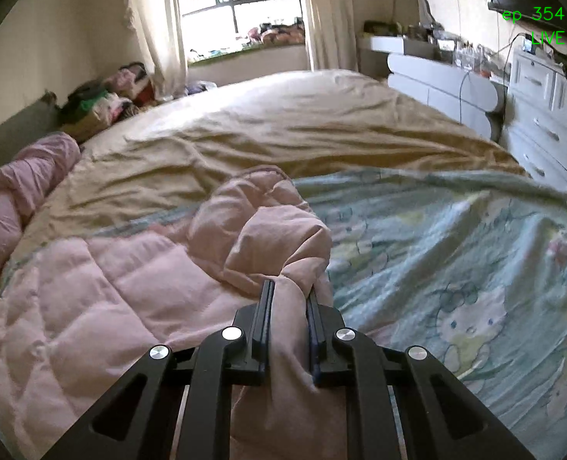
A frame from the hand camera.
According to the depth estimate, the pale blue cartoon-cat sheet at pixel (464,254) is 0.20 metres from the camera.
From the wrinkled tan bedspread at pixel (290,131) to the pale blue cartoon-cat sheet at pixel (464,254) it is 0.40 metres.
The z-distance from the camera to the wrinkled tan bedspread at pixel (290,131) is 0.47 metres.
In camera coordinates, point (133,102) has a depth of 1.49 metres.
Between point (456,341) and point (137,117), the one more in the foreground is point (456,341).
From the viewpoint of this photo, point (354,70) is 2.00 metres away.
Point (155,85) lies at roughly 1.71 metres from the camera.
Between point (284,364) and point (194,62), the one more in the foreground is point (284,364).
